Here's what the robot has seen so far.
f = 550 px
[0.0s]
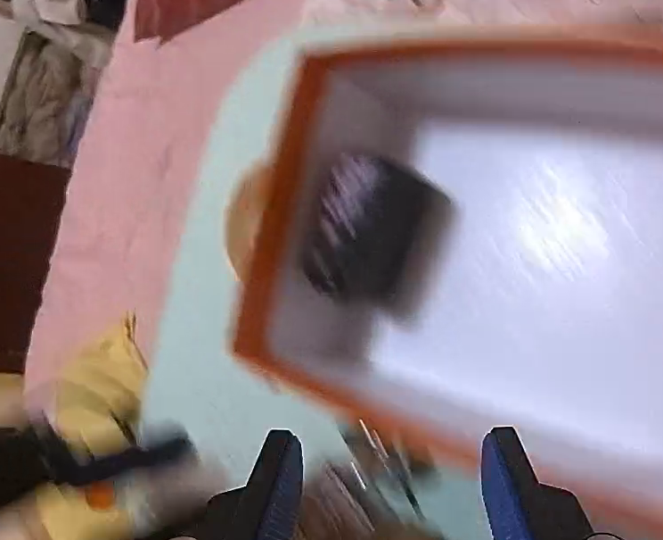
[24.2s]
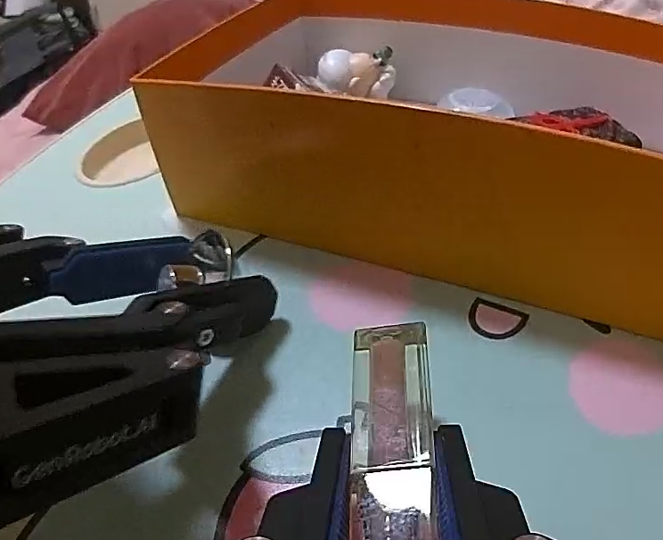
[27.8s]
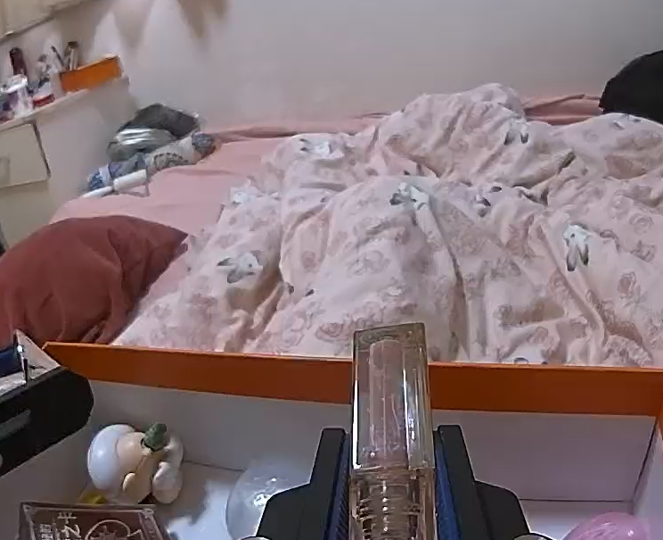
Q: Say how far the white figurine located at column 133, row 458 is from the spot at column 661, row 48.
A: Best guess: 1.348 m.
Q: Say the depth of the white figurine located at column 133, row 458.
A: About 0.199 m from the camera.
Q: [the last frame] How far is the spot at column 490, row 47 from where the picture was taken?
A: Close to 1.222 m.
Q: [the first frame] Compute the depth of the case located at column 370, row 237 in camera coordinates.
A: Close to 0.214 m.
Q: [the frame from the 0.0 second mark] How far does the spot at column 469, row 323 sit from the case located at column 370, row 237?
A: approx 0.055 m
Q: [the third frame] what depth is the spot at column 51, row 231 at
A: About 0.884 m.
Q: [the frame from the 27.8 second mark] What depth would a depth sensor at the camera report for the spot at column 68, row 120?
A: Its depth is about 1.407 m.
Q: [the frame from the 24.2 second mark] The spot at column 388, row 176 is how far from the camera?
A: The spot at column 388, row 176 sits about 0.165 m away.
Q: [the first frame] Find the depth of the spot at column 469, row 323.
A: The spot at column 469, row 323 sits about 0.221 m away.
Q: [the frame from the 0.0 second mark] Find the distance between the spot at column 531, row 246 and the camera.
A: 0.206 m or so.
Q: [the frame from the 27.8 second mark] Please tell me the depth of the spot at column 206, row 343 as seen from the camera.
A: Its depth is about 0.678 m.
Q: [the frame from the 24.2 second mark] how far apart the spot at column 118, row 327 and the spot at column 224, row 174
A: Looks like 0.099 m.
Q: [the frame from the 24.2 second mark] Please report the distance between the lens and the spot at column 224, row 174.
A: The spot at column 224, row 174 sits about 0.204 m away.
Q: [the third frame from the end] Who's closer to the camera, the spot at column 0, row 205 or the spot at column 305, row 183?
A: I'd say the spot at column 305, row 183.
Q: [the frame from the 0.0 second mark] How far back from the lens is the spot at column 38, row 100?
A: That's 1.805 m.
